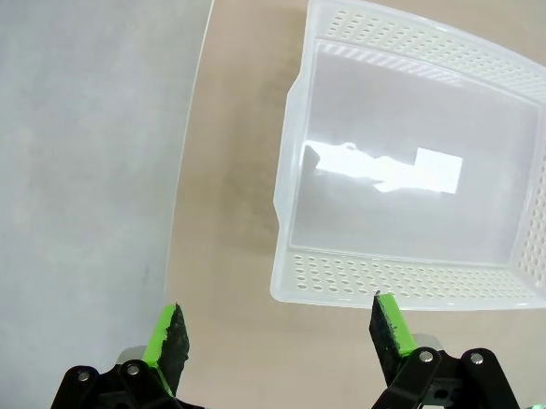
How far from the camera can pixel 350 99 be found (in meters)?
0.281

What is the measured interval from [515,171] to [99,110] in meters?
1.098

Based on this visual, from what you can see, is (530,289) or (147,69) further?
(147,69)

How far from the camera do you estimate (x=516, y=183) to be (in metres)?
0.317

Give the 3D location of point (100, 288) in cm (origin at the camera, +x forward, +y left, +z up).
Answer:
(107.0, 61.0, -29.7)

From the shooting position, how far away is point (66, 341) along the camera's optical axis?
3.597 feet

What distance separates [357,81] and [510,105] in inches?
7.45

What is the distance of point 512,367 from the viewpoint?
0.381 meters

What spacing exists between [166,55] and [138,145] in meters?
0.303

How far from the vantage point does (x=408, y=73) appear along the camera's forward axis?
0.281m

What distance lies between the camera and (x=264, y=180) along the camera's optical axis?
28.6cm

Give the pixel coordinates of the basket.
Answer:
(292, 169)

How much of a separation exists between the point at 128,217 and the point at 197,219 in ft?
2.826

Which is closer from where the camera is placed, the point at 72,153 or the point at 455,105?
the point at 455,105

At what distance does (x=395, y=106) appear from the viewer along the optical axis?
0.286 metres

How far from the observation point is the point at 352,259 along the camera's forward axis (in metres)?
0.301

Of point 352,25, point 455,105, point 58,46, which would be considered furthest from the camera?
point 58,46

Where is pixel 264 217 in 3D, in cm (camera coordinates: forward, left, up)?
(29.2, 0.8, -1.1)
